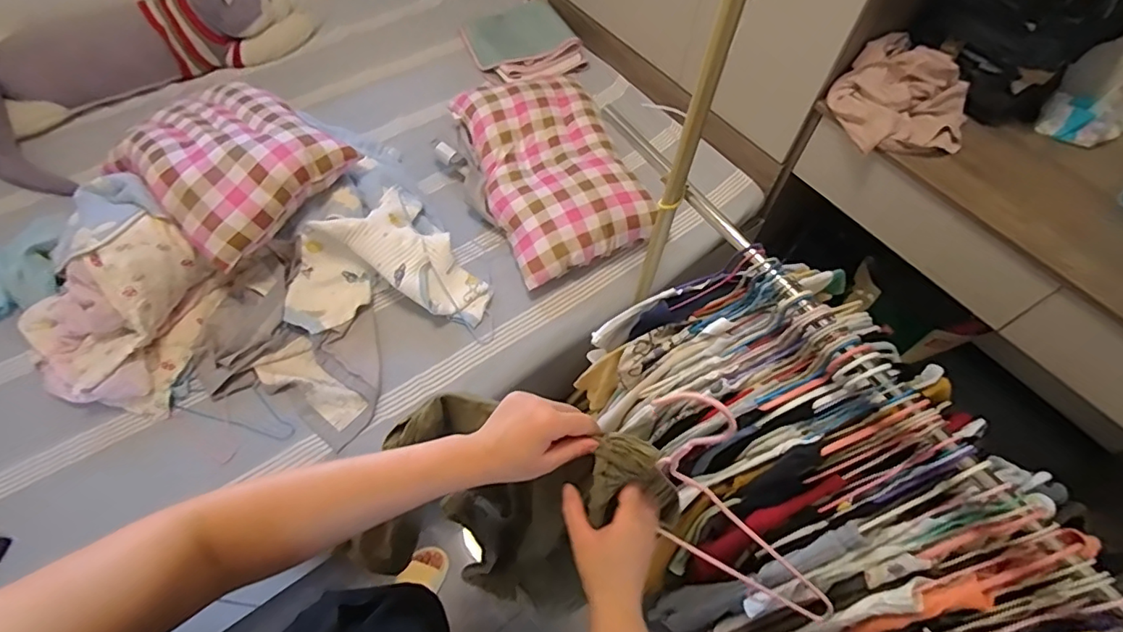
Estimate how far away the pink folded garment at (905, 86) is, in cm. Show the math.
Endpoints: (827, 94), (967, 94)
Actual size ~ 29.3 cm
Apparent size = 967 - 827 = 140 px
Focal length ~ 540 px
Depth = focal length * actual size / apparent size = 540 * 29.3 / 140 = 113.0 cm
